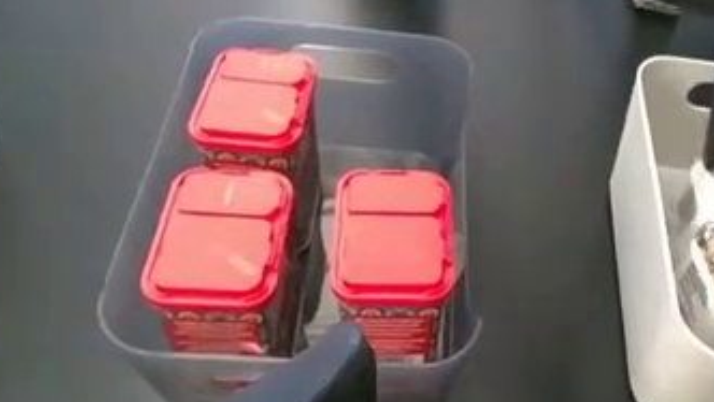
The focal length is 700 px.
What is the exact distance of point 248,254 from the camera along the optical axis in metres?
0.276

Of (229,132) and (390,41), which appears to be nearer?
(229,132)

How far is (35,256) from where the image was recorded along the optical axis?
1.258ft

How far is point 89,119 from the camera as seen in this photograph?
0.450 meters

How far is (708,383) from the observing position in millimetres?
266

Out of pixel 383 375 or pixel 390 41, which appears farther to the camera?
pixel 390 41

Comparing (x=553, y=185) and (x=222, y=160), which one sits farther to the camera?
(x=553, y=185)

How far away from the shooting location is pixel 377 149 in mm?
417

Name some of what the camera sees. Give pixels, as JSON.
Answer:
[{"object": "clear tub", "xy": [441, 349]}]

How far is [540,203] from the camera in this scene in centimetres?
41.1

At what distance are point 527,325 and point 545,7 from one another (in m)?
0.301

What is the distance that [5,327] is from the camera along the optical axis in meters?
0.356

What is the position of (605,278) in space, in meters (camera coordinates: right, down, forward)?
(0.140, 0.043, 0.374)

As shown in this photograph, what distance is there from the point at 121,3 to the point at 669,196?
0.395 metres

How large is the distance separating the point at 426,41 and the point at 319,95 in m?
0.067

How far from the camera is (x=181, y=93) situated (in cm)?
33.9

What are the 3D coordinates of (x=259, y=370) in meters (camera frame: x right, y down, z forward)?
(-0.034, 0.061, 0.259)

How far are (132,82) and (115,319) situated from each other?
242 millimetres
